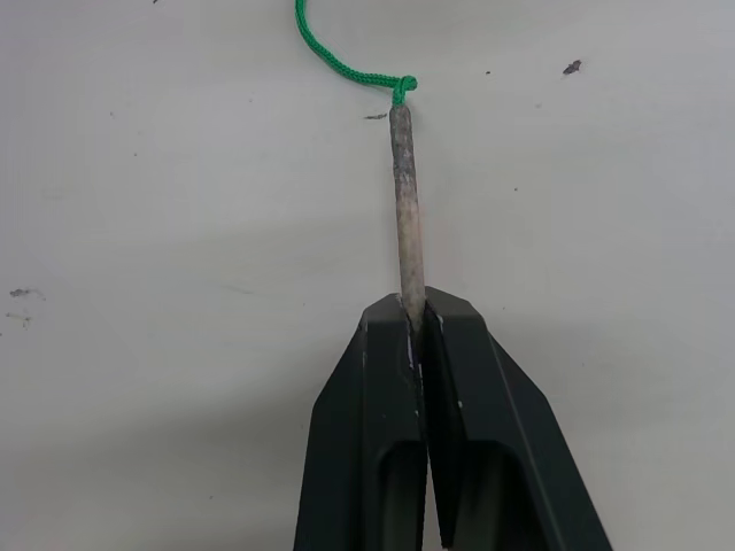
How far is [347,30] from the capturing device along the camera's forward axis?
0.422 feet

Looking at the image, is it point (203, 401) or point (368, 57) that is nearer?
point (203, 401)

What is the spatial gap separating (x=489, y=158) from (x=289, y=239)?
5.6cm

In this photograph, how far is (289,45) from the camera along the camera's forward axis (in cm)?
12.6

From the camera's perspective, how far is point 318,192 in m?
0.113

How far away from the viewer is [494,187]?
0.115 meters

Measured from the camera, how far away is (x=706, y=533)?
9.4cm

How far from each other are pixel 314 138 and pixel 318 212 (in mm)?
21

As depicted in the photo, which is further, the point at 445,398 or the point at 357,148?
the point at 357,148

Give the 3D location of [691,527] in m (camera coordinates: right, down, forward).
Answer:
(0.069, 0.054, 0.095)

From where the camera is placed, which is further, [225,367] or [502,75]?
[502,75]

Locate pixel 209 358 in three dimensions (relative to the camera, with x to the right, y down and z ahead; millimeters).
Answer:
(-35, 19, 100)

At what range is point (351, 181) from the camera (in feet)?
0.373

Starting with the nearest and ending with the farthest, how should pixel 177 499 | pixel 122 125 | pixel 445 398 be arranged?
pixel 445 398 → pixel 177 499 → pixel 122 125

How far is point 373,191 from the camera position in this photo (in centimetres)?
11.3

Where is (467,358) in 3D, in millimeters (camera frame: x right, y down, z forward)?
(16, 14, 71)

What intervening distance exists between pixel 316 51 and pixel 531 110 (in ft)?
0.204

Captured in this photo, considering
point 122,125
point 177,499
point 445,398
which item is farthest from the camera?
point 122,125

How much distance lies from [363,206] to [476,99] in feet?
0.150

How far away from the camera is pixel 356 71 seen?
0.124 metres

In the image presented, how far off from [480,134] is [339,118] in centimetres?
3.8

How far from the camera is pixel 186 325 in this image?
0.102 meters
